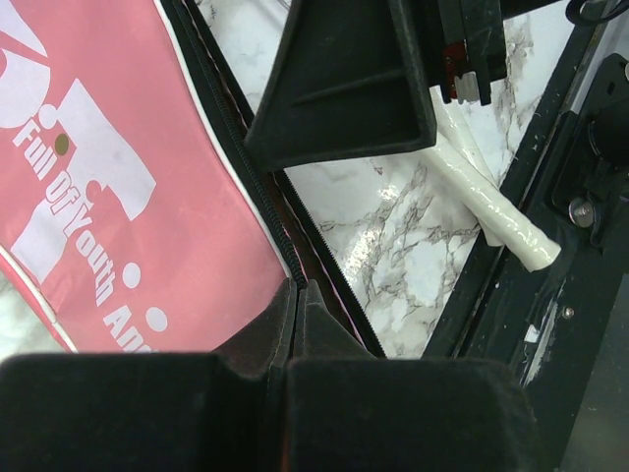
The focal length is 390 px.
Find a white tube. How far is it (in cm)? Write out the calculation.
Location: (527, 241)
Opposite edges: (477, 215), (500, 192)
Size in the image = sqrt((500 - 477)**2 + (215 - 192)**2) = 33 px
Real size ~ 2.5 cm
Depth = focal length * real size / size in the image = 390 * 2.5 / 33 = 29.5 cm
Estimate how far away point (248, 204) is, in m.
0.156
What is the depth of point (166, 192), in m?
0.176
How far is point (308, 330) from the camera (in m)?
0.094
